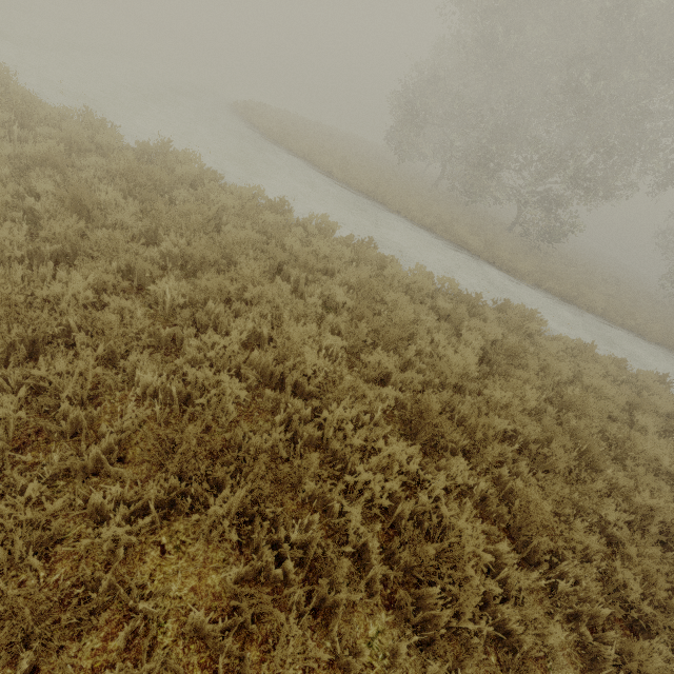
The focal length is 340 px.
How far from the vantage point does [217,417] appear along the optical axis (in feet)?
12.3

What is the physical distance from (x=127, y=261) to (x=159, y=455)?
306cm

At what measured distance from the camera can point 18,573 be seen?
7.39 feet

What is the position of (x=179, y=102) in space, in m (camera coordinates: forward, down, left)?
(17.41, -12.10, 8.13)

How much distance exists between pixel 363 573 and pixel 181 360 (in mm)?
2941

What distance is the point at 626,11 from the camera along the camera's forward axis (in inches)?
549

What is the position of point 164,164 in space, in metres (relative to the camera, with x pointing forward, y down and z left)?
(8.13, -4.16, 4.16)

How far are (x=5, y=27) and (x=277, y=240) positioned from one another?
2107 cm

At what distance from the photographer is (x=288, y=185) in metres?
13.2

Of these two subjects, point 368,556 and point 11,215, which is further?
point 11,215

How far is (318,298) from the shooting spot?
6430 millimetres

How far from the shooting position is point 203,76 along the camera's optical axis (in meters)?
33.2

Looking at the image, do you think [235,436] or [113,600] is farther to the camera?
[235,436]

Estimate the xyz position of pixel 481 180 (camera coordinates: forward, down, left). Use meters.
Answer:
(20.05, -9.30, -8.61)

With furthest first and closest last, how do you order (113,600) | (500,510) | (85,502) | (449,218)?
(449,218) → (500,510) → (85,502) → (113,600)

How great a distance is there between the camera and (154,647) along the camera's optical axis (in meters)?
2.23

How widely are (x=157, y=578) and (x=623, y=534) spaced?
17.6 ft

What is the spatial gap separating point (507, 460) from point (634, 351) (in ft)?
44.0

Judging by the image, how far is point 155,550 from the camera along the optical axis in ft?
8.64

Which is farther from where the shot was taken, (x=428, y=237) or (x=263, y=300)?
(x=428, y=237)

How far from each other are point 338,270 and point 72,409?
223 inches

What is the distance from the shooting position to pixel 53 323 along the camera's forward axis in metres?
3.36

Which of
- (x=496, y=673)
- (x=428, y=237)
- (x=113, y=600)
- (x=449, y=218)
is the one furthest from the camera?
(x=449, y=218)
